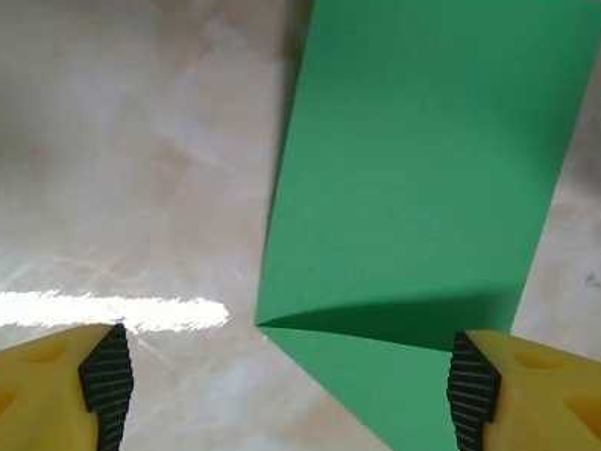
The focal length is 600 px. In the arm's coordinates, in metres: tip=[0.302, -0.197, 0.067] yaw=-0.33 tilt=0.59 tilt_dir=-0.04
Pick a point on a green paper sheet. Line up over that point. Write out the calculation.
Green paper sheet: at (442, 84)
Going straight down, the gripper lands at: (165, 231)
Error right in the picture ~ 0.072 m
Error up in the picture ~ 0.029 m
Picture right, in the arm's axes = (cos(yaw), sin(yaw)) = (cos(-0.33), sin(-0.33)) = (0.946, -0.324)
Picture up, in the arm's axes = (-sin(yaw), cos(yaw)) = (0.324, 0.946)
Move = error right * picture right + error up * picture up = 0.072 * (0.946, -0.324) + 0.029 * (0.324, 0.946) = (0.078, 0.004) m
Target = tip + move = (0.302, -0.197) + (0.078, 0.004) = (0.380, -0.193) m
Length of the move = sqrt(0.078**2 + 0.004**2) = 0.078 m
Lined up already (within 0.02 m)? 0.078 >= 0.02, so no
